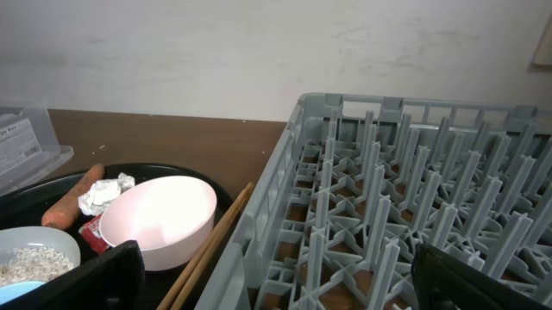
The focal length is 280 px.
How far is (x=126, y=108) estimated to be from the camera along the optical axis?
703 millimetres

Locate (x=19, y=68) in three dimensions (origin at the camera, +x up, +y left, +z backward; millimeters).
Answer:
(216, 640, -699)

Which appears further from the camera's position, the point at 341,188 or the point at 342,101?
the point at 342,101

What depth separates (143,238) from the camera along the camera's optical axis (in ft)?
1.06

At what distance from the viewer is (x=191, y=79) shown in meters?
0.64

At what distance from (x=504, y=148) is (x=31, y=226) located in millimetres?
601

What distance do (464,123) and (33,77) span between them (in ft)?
3.20

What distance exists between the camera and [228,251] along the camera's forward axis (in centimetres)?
19.1

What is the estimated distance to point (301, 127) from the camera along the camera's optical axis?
441 millimetres

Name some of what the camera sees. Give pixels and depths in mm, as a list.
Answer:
- bowl (159,219): 345 mm

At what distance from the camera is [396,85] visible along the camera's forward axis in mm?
568

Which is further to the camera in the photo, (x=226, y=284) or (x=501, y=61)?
(x=501, y=61)

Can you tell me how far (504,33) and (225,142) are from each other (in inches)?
21.51

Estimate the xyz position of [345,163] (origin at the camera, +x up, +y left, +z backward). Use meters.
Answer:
(-0.015, -0.114, -0.445)

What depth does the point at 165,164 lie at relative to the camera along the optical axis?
0.44m

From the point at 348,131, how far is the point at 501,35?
1.056ft

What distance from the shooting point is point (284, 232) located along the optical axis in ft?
1.04

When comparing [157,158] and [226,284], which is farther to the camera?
[157,158]
